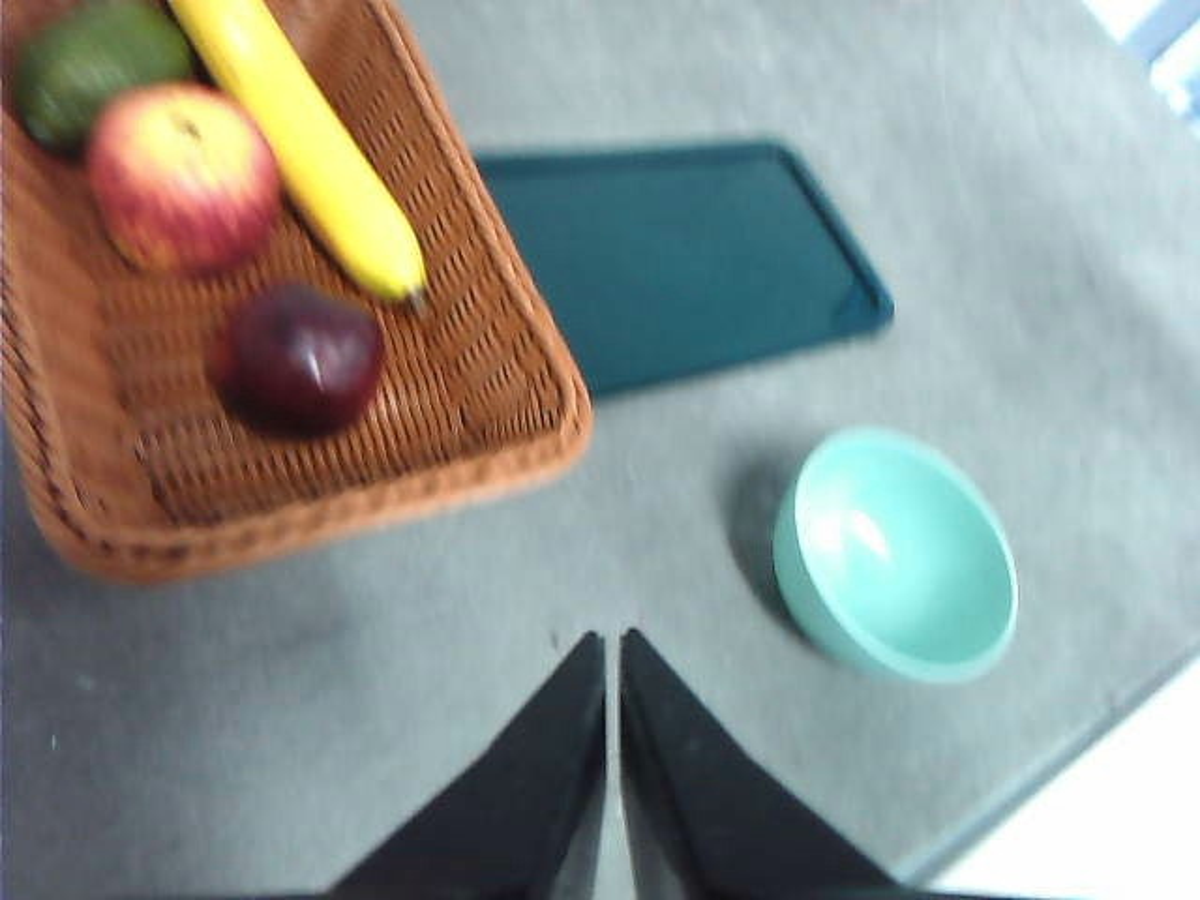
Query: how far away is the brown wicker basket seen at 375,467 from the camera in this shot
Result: It's roughly 36.5 centimeters from the lens.
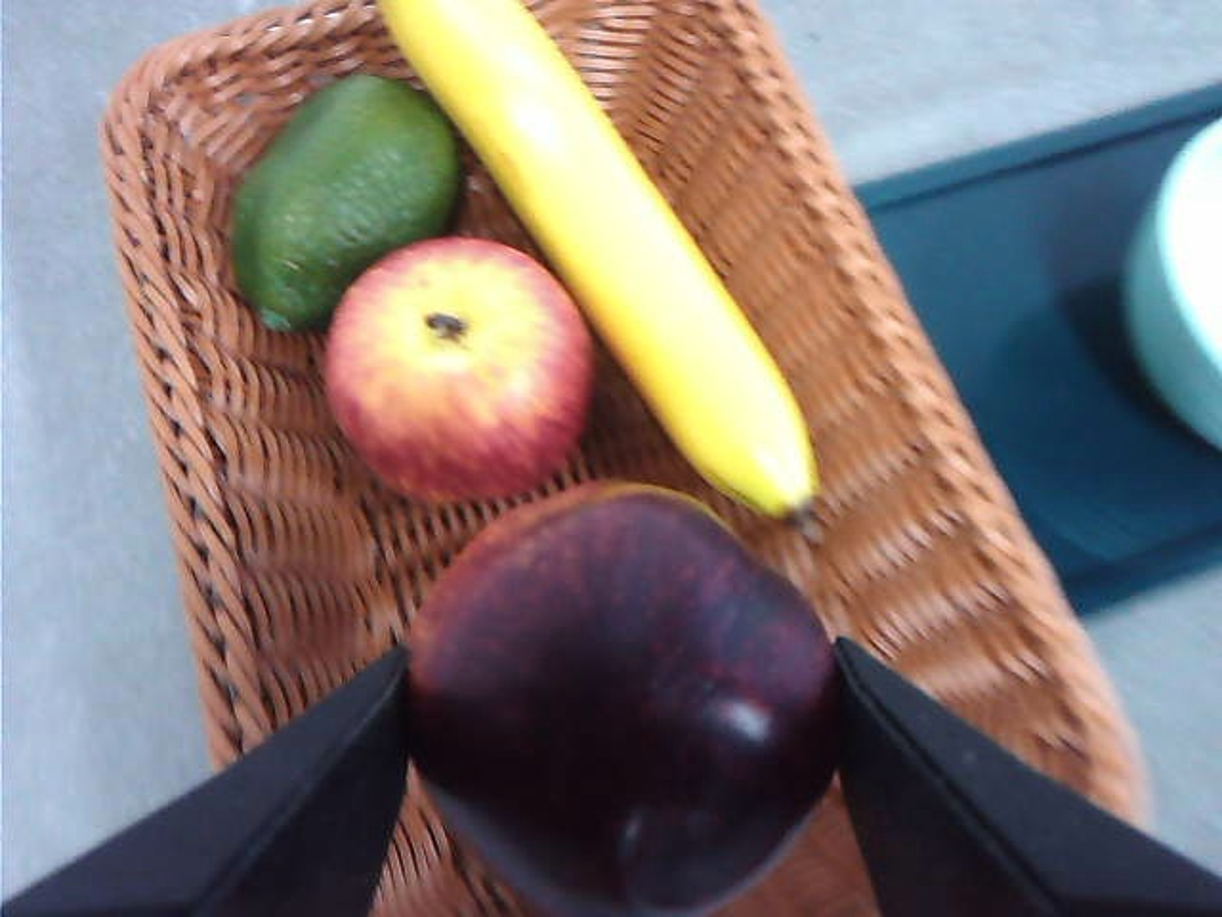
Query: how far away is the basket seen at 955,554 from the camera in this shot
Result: It's roughly 22.2 centimeters from the lens.
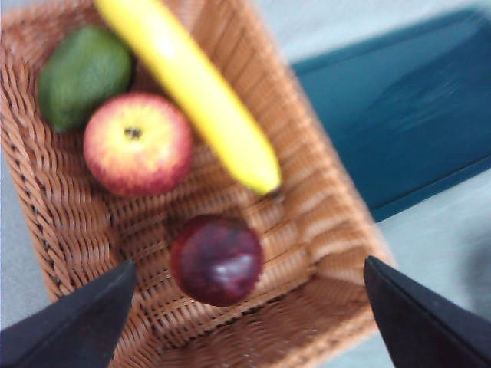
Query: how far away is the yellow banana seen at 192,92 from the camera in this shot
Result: It's roughly 25.8 centimeters from the lens.
